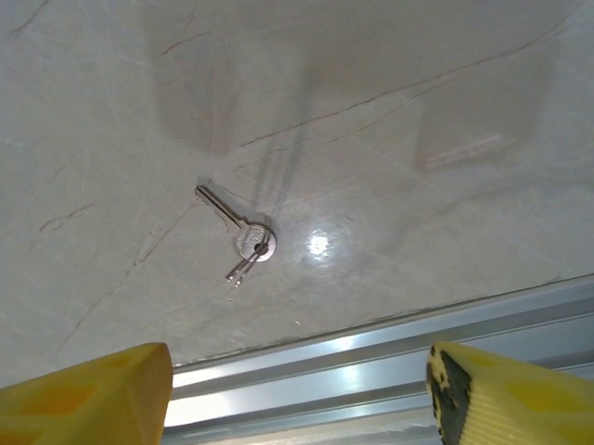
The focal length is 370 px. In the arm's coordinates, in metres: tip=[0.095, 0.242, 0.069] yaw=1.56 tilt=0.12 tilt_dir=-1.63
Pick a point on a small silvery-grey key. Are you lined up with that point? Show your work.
Small silvery-grey key: pixel (237, 232)
Going straight down, the gripper lands at: (314, 243)
Error right in the image ~ -0.031 m
Error up in the image ~ 0.005 m
Image right, in the arm's axes = (cos(yaw), sin(yaw)) = (cos(1.56), sin(1.56)) = (0.011, 1.000)
Image up, in the arm's axes = (-sin(yaw), cos(yaw)) = (-1.000, 0.011)
Move = error right * image right + error up * image up = -0.031 * (0.011, 1.000) + 0.005 * (-1.000, 0.011) = (-0.005, -0.031) m
Target = tip + move = (0.095, 0.242) + (-0.005, -0.031) = (0.090, 0.211) m
Length of the move = sqrt((-0.005)**2 + (-0.031)**2) = 0.031 m
Lined up (within 0.02 m)? 0.031 >= 0.02, so no
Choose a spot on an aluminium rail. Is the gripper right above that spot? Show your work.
Aluminium rail: pixel (371, 362)
Going straight down, the gripper lands at: (314, 243)
Error right in the image ~ 0.028 m
Error up in the image ~ -0.066 m
Image right, in the arm's axes = (cos(yaw), sin(yaw)) = (cos(1.56), sin(1.56)) = (0.011, 1.000)
Image up, in the arm's axes = (-sin(yaw), cos(yaw)) = (-1.000, 0.011)
Move = error right * image right + error up * image up = 0.028 * (0.011, 1.000) + (-0.066) * (-1.000, 0.011) = (0.066, 0.027) m
Target = tip + move = (0.095, 0.242) + (0.066, 0.027) = (0.161, 0.269) m
Length of the move = sqrt(0.066**2 + 0.027**2) = 0.071 m
Lined up (within 0.02 m)? 0.071 >= 0.02, so no
